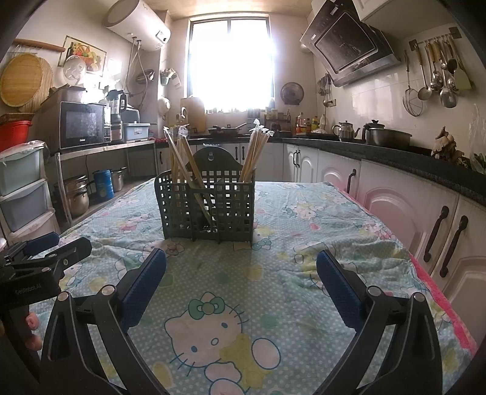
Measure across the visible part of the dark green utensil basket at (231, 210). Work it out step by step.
Physical span ≈ 17.4 cm
Edges: (203, 238), (205, 147)
Span in the image = √((205 - 203)² + (238 - 147)²) = 91 px
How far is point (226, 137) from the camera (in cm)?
169.6
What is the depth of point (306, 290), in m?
0.202
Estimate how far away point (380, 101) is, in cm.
86.6
